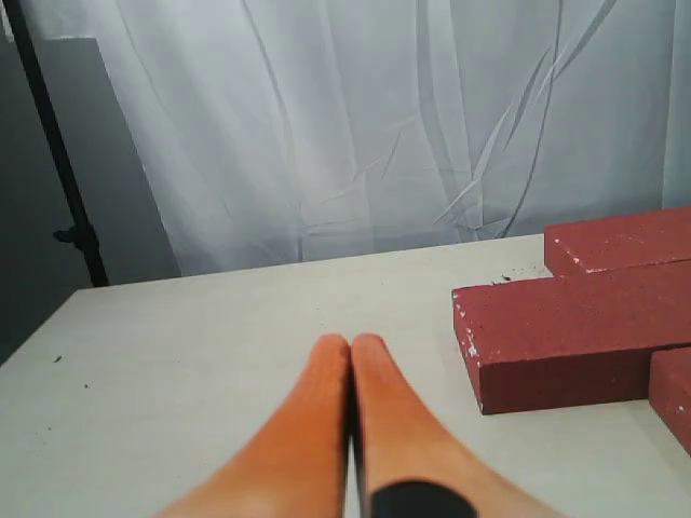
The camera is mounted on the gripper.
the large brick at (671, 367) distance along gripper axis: 220 millimetres
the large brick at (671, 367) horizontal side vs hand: Right
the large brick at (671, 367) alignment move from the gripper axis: Right 228 millimetres / down 147 millimetres
